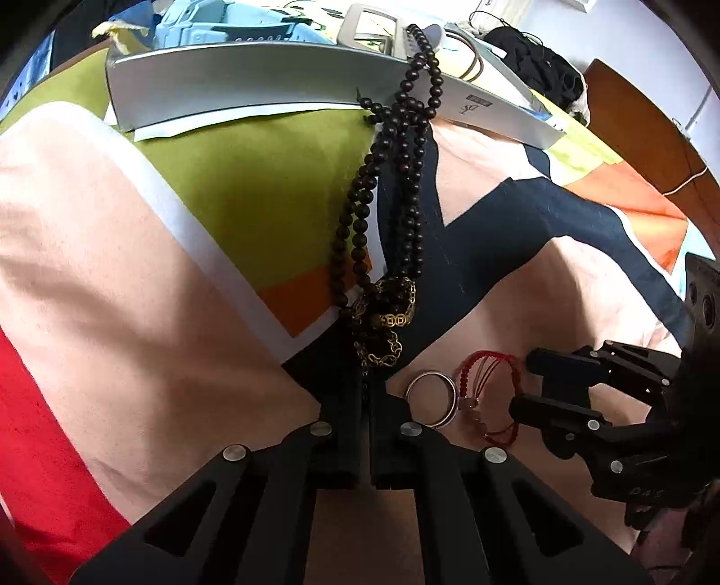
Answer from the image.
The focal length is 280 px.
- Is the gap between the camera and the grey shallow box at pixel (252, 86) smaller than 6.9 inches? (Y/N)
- Y
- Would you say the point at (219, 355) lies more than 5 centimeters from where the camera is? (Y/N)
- Y
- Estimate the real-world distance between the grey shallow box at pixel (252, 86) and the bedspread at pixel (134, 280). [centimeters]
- 8.5 centimeters
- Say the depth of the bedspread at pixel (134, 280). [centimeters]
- 7.3 centimeters
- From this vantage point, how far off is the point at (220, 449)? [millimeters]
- 73 millimeters
